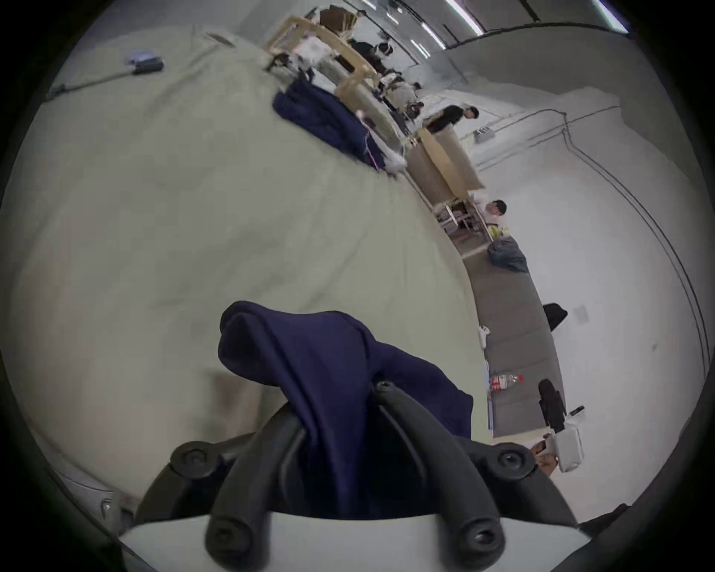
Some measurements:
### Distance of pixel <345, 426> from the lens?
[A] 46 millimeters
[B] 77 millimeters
[B] 77 millimeters

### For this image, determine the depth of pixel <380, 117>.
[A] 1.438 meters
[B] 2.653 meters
[A] 1.438 meters

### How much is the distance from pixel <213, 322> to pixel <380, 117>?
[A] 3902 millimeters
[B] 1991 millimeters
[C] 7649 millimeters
[B] 1991 millimeters

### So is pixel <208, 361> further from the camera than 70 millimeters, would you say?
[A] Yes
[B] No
[A] Yes

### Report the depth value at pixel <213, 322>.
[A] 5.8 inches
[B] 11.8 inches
[A] 5.8 inches

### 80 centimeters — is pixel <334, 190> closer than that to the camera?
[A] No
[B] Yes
[B] Yes

